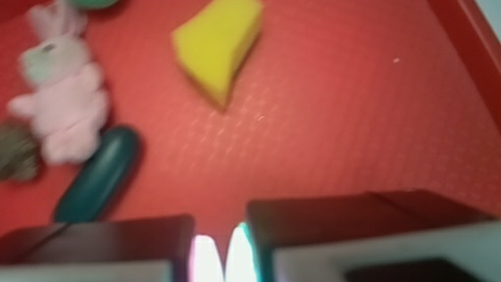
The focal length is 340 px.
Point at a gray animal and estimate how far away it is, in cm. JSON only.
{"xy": [11, 155], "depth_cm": 18.6}
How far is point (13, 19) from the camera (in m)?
0.219
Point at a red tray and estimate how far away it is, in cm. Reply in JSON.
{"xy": [378, 83], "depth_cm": 20.3}
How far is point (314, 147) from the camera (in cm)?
20.0
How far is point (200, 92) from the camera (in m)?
0.207
